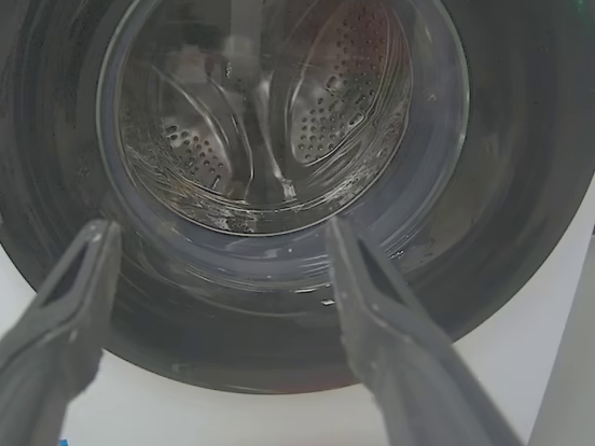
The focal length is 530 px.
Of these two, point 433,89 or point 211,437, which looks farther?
point 211,437

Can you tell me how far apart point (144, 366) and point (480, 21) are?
40.5cm

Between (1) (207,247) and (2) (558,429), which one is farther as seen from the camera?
(2) (558,429)

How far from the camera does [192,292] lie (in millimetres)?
483

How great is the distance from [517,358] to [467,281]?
0.173m

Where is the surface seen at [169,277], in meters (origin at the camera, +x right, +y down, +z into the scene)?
(-0.118, 0.049, 0.477)

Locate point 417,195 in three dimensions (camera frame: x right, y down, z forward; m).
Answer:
(0.109, -0.027, 0.506)

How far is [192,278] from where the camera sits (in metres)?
0.491

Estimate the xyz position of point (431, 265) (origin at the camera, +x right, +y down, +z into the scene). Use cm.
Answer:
(11.7, 3.7, 48.7)

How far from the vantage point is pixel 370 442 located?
0.625m

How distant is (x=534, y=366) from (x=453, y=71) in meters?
0.354

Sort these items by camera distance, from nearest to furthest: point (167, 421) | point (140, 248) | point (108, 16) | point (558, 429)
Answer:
1. point (108, 16)
2. point (140, 248)
3. point (167, 421)
4. point (558, 429)

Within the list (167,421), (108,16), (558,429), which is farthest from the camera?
(558,429)

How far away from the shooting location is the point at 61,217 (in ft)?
1.376

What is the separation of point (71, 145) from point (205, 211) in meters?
0.152

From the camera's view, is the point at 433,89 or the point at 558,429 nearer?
the point at 433,89

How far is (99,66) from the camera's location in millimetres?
395

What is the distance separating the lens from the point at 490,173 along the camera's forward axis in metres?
0.455

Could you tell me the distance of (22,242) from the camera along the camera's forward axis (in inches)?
16.22

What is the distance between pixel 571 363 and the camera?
0.918 metres

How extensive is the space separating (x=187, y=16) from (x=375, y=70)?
0.171m

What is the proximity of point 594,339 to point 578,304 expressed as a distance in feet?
0.311

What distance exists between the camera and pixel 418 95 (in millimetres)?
476
